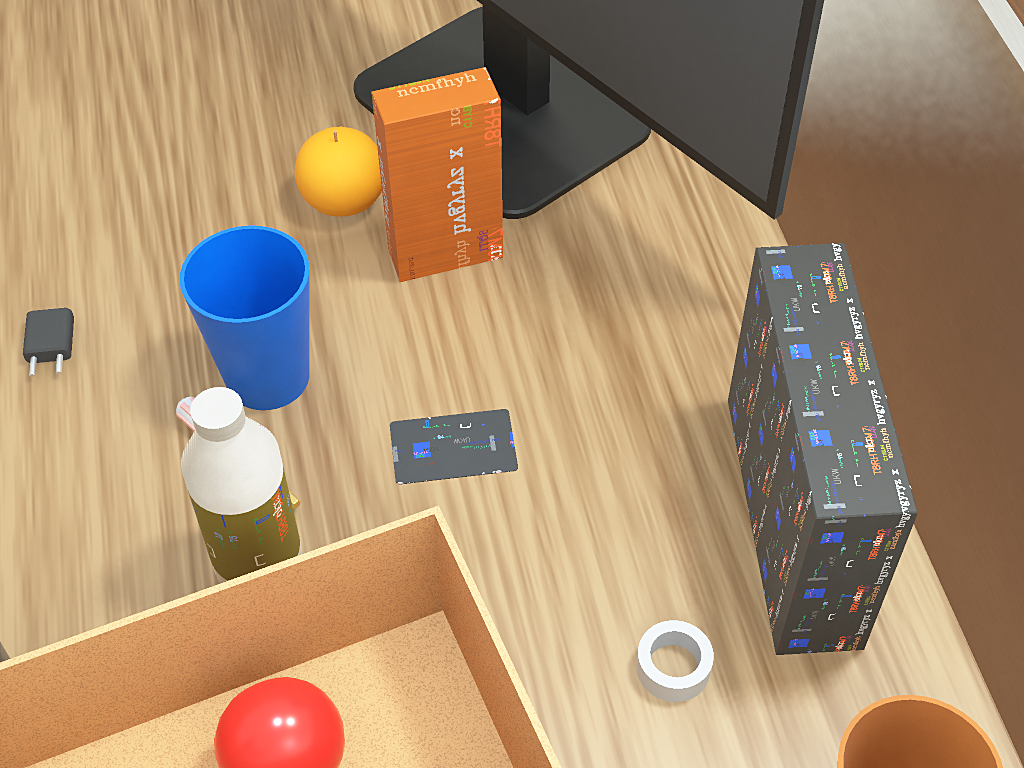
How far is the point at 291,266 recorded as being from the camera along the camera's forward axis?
40.64 inches

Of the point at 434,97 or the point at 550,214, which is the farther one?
the point at 550,214

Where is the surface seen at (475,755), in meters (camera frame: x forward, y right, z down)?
(0.906, -0.022, 0.227)

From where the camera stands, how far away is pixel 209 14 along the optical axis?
4.393 ft

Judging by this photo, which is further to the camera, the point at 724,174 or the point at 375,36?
the point at 375,36

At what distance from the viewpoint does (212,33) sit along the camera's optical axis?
1323mm

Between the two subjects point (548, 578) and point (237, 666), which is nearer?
point (237, 666)

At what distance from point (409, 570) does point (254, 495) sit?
0.346ft

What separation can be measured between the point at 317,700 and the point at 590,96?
60.8cm

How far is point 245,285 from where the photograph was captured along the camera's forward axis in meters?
1.06

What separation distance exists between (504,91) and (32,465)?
49.3 centimetres

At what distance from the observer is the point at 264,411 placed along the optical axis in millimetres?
1069

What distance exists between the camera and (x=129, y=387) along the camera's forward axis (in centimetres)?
108.3

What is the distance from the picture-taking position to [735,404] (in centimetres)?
104.1

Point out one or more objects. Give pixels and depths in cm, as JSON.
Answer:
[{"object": "card", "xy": [453, 446], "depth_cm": 104.8}]

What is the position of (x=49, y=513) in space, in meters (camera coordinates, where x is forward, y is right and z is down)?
(1.018, -0.317, 0.089)

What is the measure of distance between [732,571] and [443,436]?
22.4cm

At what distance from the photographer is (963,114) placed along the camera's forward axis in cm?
113.8
